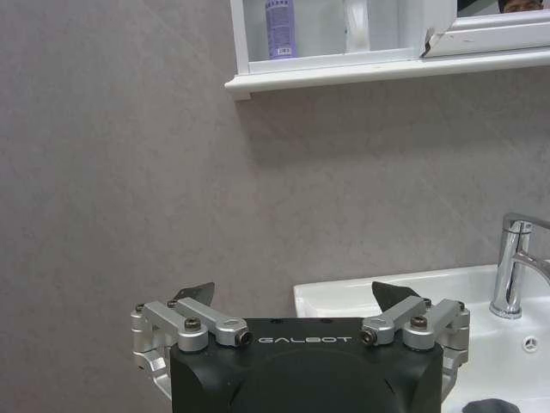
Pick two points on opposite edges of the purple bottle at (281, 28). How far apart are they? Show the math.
Physical size: about 4.1 cm
Edges: (267, 30), (294, 28)
Size in the image = sqrt((294 - 267)^2 + (30 - 28)^2) = 27 px
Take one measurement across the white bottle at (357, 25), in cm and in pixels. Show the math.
Physical size: about 3.2 cm
Edges: (346, 26), (368, 25)
Size in the image = sqrt((368 - 346)^2 + (26 - 25)^2) = 22 px
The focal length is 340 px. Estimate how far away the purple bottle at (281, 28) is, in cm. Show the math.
Depth = focal length * physical size / size in the image = 340 * 4.1 / 27 = 51.6 cm
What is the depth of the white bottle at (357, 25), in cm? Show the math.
Depth = focal length * physical size / size in the image = 340 * 3.2 / 22 = 49.5 cm
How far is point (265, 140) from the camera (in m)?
0.627
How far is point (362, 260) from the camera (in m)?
0.682
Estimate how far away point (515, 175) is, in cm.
65.4
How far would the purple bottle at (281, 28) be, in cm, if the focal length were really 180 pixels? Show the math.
Depth = focal length * physical size / size in the image = 180 * 4.1 / 27 = 27.3 cm
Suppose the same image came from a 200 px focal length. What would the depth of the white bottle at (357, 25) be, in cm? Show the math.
Depth = focal length * physical size / size in the image = 200 * 3.2 / 22 = 29.1 cm
